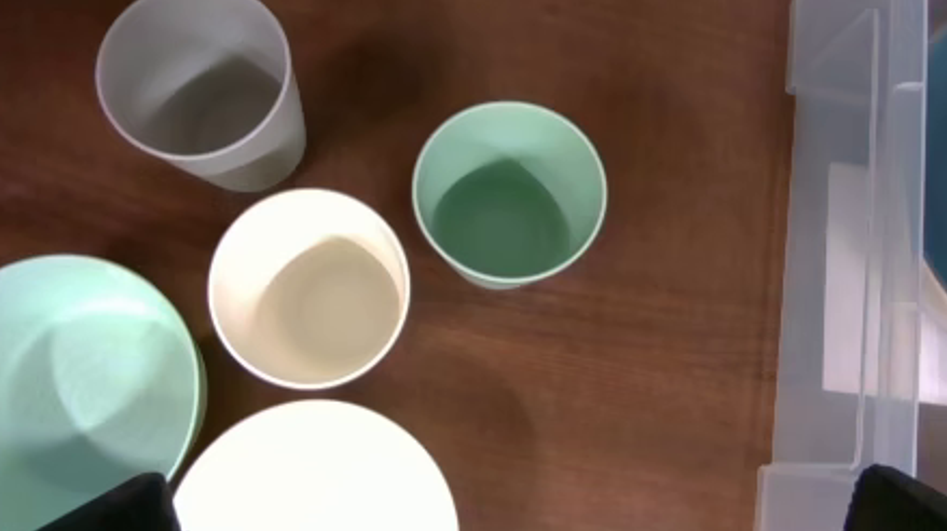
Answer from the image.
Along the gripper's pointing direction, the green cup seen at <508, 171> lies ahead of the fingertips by 0.267 m.
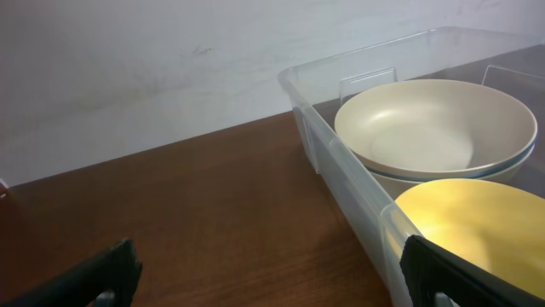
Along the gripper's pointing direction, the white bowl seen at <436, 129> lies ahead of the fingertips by 0.284 m.
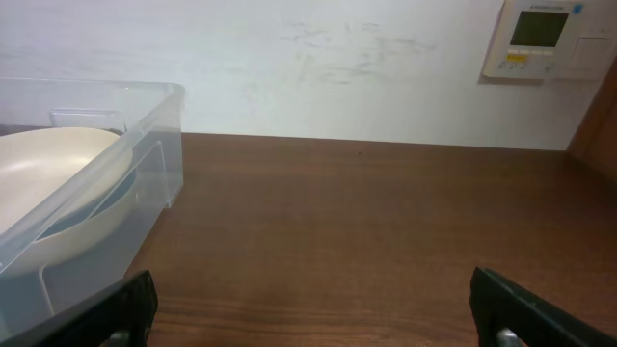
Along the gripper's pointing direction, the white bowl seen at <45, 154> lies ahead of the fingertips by 0.282 m.
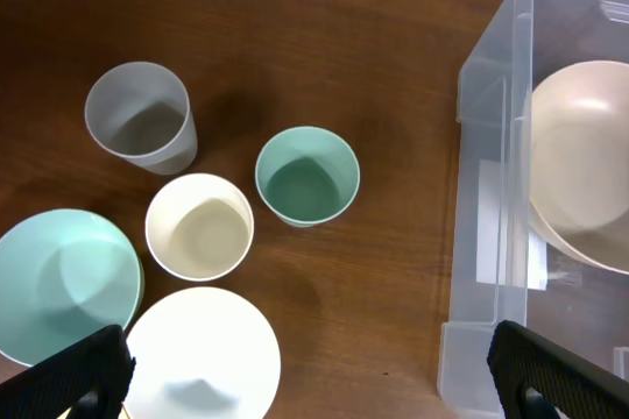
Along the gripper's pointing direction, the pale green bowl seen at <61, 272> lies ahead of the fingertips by 0.201 m.
